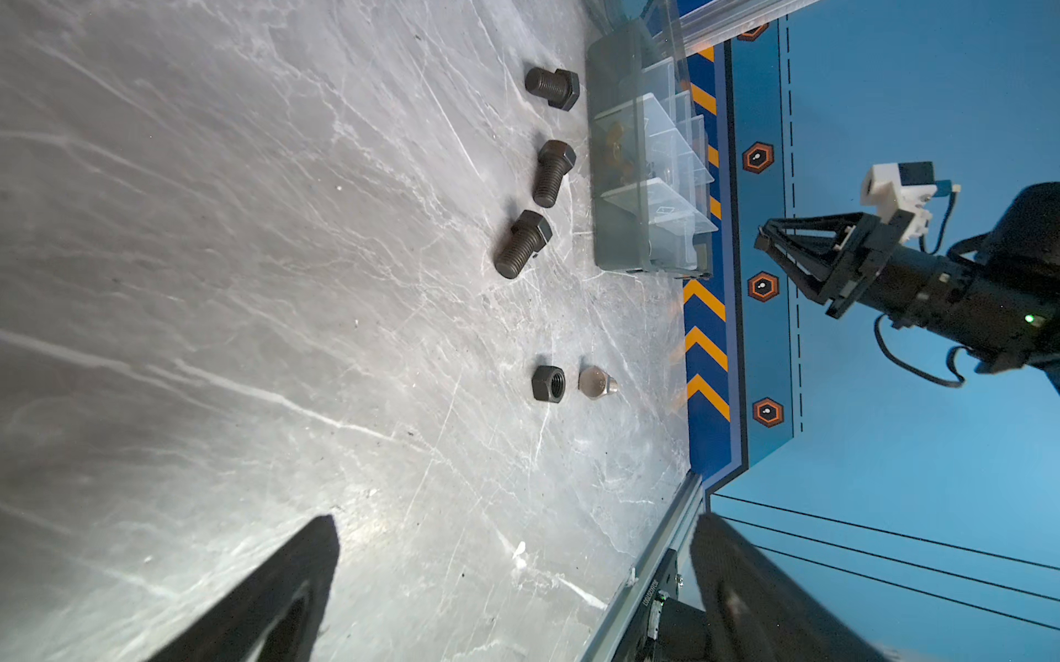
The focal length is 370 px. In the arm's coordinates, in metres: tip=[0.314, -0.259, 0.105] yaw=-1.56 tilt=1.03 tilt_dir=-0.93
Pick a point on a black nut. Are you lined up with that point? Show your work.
Black nut: at (550, 382)
Where the gripper would land, going straight down: (329, 471)
Gap right in the image ≈ 0.143 m
Gap up in the image ≈ 0.024 m
Image right, in the arm's axes = (cos(yaw), sin(yaw)) = (cos(-1.56), sin(-1.56)) = (0.011, -1.000)
Image up, in the arm's axes = (-sin(yaw), cos(yaw)) = (1.000, 0.011)
Move = gap right × image right + gap up × image up = 0.143 × (0.011, -1.000) + 0.024 × (1.000, 0.011) = (0.026, -0.143) m
New position = tip + move = (0.314, -0.259) + (0.026, -0.143) = (0.340, -0.402) m
Length of the move = √(0.026² + (-0.143)²) = 0.145 m
Lined up (within 0.02 m)? 0.145 ≥ 0.02, so no
